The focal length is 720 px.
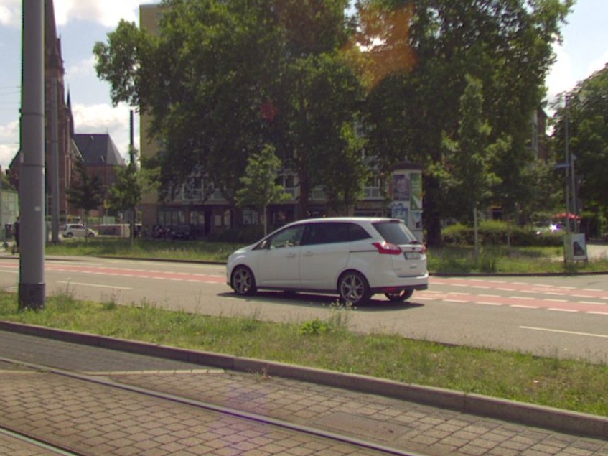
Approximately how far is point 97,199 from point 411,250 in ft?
123

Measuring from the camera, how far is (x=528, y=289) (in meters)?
19.3

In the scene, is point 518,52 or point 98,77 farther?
point 98,77

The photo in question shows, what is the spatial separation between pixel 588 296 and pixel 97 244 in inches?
1356

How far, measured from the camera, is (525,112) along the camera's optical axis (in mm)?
40997

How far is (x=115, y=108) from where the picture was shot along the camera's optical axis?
52.1 metres

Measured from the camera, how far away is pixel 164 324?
981 centimetres

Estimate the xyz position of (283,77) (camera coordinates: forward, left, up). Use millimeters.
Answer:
(45759, 1351, 9413)

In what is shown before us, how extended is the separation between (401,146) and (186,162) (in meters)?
16.9

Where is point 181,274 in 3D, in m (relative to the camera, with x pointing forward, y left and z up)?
(23.88, 4.14, -1.54)

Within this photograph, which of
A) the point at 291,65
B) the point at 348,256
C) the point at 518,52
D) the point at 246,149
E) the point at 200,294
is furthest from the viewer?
the point at 246,149

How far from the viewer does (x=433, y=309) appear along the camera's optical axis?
14.0 meters

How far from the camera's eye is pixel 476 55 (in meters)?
36.4

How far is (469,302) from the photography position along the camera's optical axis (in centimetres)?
1547

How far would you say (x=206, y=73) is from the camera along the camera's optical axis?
48.8 m

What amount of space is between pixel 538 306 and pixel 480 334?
16.9ft

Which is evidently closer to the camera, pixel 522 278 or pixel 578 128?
pixel 522 278

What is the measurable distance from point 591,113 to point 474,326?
219 feet

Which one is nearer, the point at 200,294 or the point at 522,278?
the point at 200,294

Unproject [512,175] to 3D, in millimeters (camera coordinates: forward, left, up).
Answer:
(37193, -10315, 2586)

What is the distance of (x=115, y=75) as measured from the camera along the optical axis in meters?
50.0

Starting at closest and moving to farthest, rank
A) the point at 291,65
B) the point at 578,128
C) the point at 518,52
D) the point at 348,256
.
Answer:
the point at 348,256 → the point at 518,52 → the point at 291,65 → the point at 578,128

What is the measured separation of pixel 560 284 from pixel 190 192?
5138 centimetres
